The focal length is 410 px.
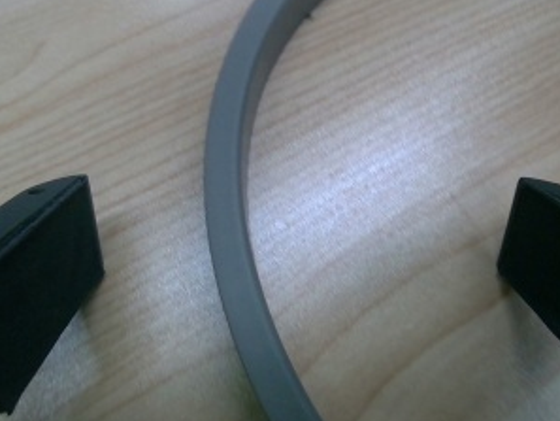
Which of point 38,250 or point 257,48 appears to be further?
point 257,48

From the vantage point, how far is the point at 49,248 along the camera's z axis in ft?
0.23

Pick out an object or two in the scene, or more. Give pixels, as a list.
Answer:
- flat grey ring (230, 261)

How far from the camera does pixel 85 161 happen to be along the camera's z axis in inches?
4.11

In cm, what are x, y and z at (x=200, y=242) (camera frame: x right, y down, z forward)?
(-1.9, 0.8, 9.8)

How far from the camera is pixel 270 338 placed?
71mm

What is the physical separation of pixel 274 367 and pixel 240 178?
0.128ft

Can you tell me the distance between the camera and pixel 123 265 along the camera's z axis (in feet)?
0.32

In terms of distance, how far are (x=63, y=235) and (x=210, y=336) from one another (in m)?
0.04

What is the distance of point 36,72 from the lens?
11.3 centimetres

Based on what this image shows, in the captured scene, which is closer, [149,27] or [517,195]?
[517,195]

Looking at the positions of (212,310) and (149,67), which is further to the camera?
(149,67)

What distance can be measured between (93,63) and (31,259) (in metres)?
0.07

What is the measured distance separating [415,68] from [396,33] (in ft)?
0.04

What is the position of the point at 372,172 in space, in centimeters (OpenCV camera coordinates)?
(2.4, -1.0, 10.5)

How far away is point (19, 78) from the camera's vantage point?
112 mm

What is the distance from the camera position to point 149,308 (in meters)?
0.09

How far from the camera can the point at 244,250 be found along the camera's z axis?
0.269 feet
